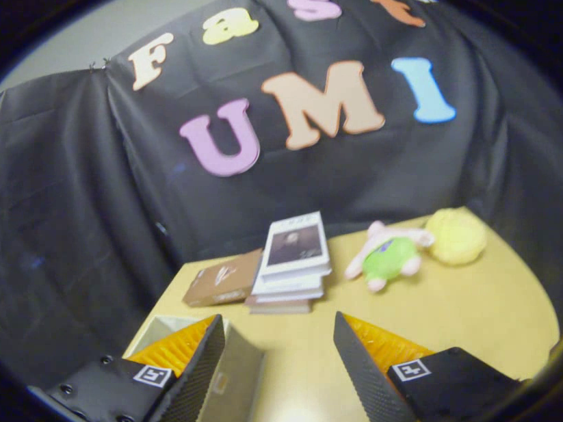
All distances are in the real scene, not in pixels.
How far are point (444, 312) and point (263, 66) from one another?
101.9cm

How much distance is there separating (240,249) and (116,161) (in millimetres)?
785

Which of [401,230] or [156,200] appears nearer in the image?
[401,230]

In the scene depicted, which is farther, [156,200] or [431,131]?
[156,200]

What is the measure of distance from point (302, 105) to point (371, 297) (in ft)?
2.416

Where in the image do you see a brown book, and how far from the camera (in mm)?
(224, 278), 632 mm

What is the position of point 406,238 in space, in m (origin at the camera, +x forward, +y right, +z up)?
(0.455, 0.285, -0.065)

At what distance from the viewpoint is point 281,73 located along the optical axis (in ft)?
2.237

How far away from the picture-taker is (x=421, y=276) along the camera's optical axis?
1.540 feet

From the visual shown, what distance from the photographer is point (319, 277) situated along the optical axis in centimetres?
49.1

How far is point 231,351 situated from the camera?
0.951ft

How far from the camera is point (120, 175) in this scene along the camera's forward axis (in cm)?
82.6

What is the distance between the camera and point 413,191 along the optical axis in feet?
2.471

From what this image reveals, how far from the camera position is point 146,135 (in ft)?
2.804

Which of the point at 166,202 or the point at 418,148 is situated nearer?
the point at 418,148

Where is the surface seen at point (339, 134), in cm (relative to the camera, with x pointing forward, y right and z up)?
(75.6, 20.8, 32.3)

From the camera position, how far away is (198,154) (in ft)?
2.926

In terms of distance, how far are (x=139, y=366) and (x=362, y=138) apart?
85.8cm
